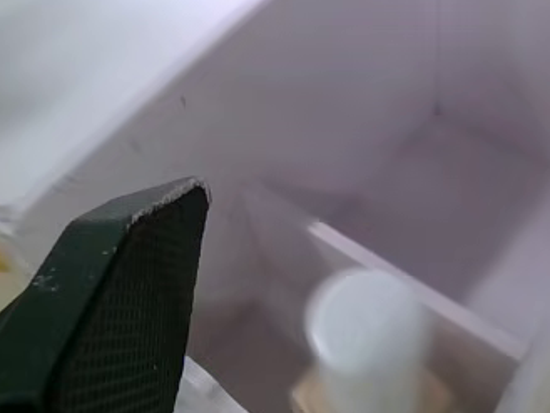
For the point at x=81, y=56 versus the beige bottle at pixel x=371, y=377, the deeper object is the point at x=81, y=56.
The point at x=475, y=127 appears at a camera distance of 29.1 centimeters.
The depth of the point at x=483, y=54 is 26.5 centimeters.
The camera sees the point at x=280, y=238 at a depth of 22.1 centimeters.
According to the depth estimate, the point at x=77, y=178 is 17.6 centimeters from the camera.
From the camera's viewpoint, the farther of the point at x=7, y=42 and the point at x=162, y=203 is the point at x=7, y=42.
